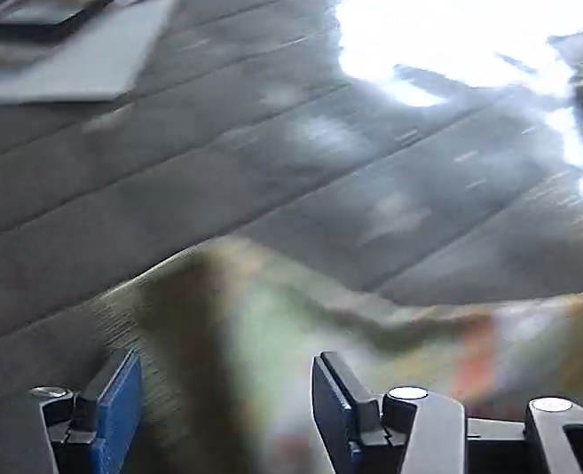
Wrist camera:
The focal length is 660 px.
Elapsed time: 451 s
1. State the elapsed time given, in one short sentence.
The elapsed time is 451 s.
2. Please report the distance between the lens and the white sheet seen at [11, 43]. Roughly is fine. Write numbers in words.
thirty-seven centimetres
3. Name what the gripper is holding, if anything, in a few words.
Nothing visibly held
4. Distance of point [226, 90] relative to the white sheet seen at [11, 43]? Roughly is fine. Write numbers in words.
fifteen centimetres
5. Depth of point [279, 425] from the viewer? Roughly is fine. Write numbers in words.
seventeen centimetres
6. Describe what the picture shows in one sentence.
A blurry view from above a gripper shows a multicoloured cloth lying on a dark, plank-patterned surface, with a bright reflection at the upper right and a flat whitish object at the upper left.
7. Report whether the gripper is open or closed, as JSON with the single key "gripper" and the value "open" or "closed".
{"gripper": "open"}
